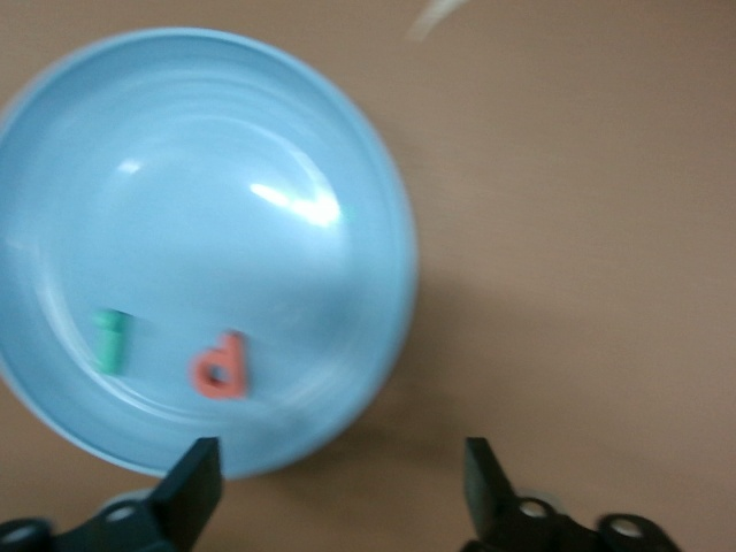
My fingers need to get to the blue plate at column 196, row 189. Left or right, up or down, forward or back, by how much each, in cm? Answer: 7.3 to the left, 10.1 up, 5.6 forward
